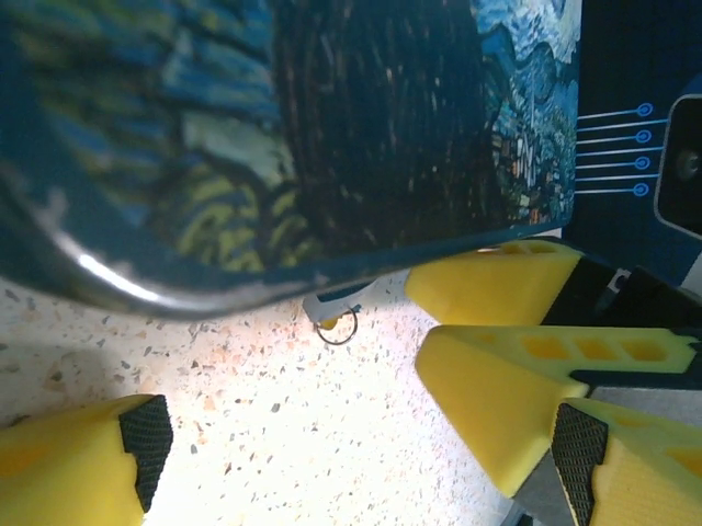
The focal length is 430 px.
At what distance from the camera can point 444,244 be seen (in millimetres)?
82

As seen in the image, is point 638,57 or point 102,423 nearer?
point 102,423

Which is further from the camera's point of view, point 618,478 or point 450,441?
point 450,441

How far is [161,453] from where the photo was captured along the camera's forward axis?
0.092 metres

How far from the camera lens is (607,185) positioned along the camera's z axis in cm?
61.4

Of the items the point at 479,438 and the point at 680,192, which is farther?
the point at 680,192

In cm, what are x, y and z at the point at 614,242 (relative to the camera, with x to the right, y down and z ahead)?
(37.8, -2.8, 60.6)

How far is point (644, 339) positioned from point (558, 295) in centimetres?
5.2

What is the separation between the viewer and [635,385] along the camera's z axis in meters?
0.089

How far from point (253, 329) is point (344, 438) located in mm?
72

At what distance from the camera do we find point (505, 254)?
0.161m

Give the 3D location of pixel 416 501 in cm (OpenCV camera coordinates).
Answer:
(3.6, 13.1, 23.3)

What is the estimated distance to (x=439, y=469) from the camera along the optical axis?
258 millimetres

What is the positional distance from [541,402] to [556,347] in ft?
0.061

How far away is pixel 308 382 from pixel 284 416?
0.015 meters

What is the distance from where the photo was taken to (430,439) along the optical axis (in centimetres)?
24.5

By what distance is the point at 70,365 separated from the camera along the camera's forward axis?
0.289 feet
